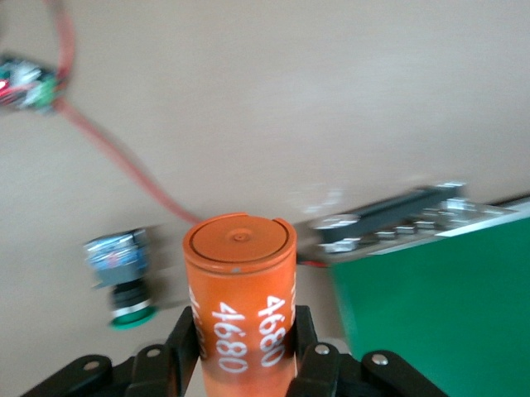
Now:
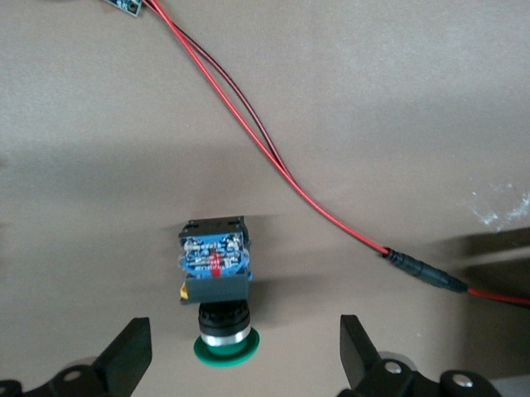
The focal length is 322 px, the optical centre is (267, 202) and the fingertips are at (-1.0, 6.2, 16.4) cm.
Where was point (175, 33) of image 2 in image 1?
[81, 128]
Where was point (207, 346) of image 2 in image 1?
[119, 318]
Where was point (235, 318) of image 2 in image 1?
[133, 294]
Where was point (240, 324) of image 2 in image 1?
[138, 298]
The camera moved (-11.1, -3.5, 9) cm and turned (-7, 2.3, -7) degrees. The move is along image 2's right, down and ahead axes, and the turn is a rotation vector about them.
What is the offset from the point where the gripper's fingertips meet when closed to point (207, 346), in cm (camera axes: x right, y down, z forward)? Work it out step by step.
Match in image 1: (119, 318)
Lens distortion: small
Without the rotation = (119, 318) rotated by (7, -2.3, 7) degrees = (98, 258)
Parallax in x = 98 - 207 = -109 px
Pixels from centre = 98 - 267 = -169 px
Depth = (focal length * move right - pixels from centre * move ahead) / parallax = (322 * (-11.1) - (-169) * 9) / (-109) = (-3574.2 - (-1521)) / (-109) = -2053.2 / (-109) = 18.8 cm
Right of the camera = (x - centre x) * depth / focal length = (207 - 267) * 18.8 / 322 = -3.5 cm
Down from the camera = (y - centre y) * depth / focal length = (346 - 202) * 18.8 / 322 = 8.4 cm
From the fingertips = (right, down, depth) - fingertips = (-3.5, 8.4, 18.8) - (-1.0, 6.2, 16.4) = (-2.5, 2.2, 2.4) cm
If I closed now, would that point be between the fingertips? no
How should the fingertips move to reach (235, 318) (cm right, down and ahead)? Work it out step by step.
Match in image 1: (133, 294)
Lens distortion: small
Without the rotation = (133, 294) rotated by (7, -2.3, 7) degrees = (113, 237)
Parallax in x = 113 - 235 = -122 px
Pixels from centre = 113 - 267 = -154 px
Depth = (focal length * move right - pixels from centre * move ahead) / parallax = (322 * (-11.1) - (-154) * 9) / (-122) = (-3574.2 - (-1386)) / (-122) = -2188.2 / (-122) = 17.9 cm
Right of the camera = (x - centre x) * depth / focal length = (235 - 267) * 17.9 / 322 = -1.8 cm
Down from the camera = (y - centre y) * depth / focal length = (318 - 202) * 17.9 / 322 = 6.4 cm
From the fingertips = (right, down, depth) - fingertips = (-1.8, 6.4, 17.9) - (-1.0, 6.2, 16.4) = (-0.8, 0.2, 1.5) cm
If I closed now, would that point be between the fingertips? maybe
